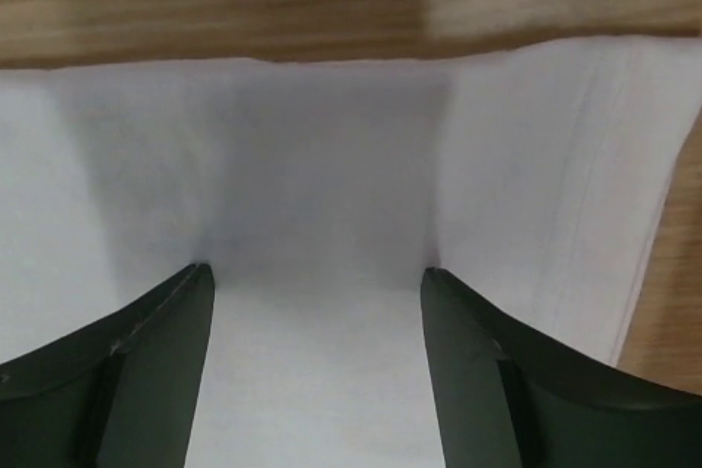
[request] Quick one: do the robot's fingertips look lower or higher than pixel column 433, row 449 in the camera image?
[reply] In the camera image, the robot's fingertips appear higher than pixel column 433, row 449.
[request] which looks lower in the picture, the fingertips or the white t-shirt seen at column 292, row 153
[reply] In the picture, the fingertips appear lower than the white t-shirt seen at column 292, row 153.
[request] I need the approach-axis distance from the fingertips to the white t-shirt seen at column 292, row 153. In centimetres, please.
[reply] 1.5 cm from the fingertips.
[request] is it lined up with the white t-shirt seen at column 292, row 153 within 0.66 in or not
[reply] no
